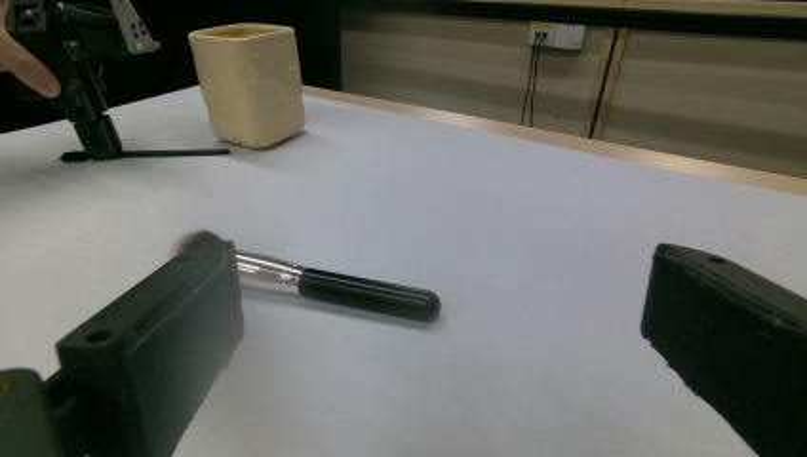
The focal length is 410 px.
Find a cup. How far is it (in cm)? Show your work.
Position in the image: (250, 84)
Opposite edges: (202, 93), (300, 79)
Apparent size = √((300 − 202)² + (93 − 79)²) = 99 px
Actual size ≈ 9.7 cm
Distance from the camera = focal length × actual size ÷ apparent size = 410 × 9.7 ÷ 99 = 40.2 cm
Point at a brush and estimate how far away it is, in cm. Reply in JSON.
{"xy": [334, 286], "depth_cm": 23.3}
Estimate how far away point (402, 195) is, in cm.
34.8
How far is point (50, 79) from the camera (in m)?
0.343
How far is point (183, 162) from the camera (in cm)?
40.3
